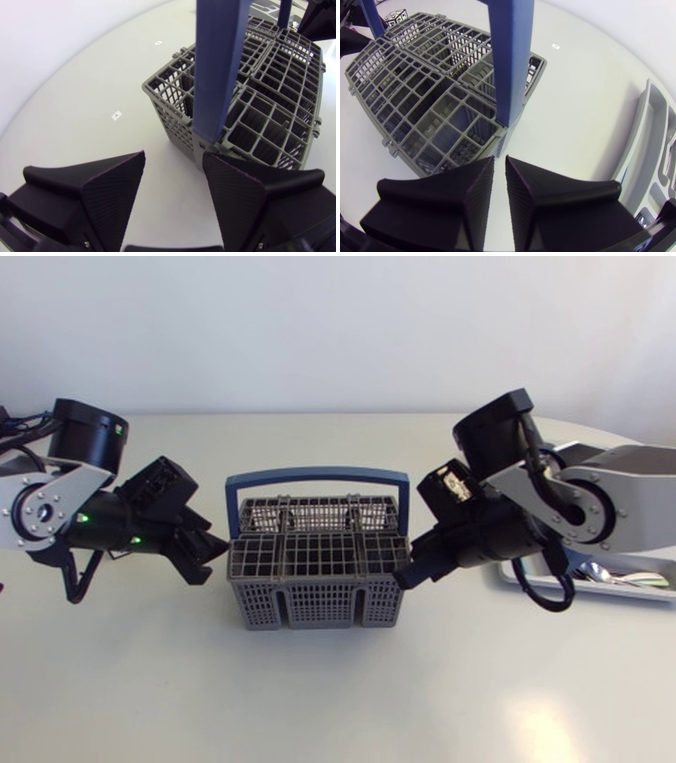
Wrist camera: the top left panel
### Please tell me the depth of the basket @ (257, 98) as seen from the camera. Reply in plain English.
I'd estimate 11.6cm.

### Pixel (187, 194) — depth? Reply in plain English.
That's 19.6cm.

### What's the camera's distance to pixel (122, 66)? Reply in plain English.
Around 35.6cm.

### distance camera pixel (171, 13)
Reply in plain English.
Close to 48.2cm.

### Which is nearest the camera out of pixel (179, 179) and pixel (89, 111)? Reply in plain English.
Pixel (179, 179) is nearer.

### From where this photo was taken, how far away is pixel (128, 70)? Reply in plain English.
34.3cm.

### How far is pixel (128, 125) from me, looking through this camera? Reply in plain English.
Estimated at 26.7cm.

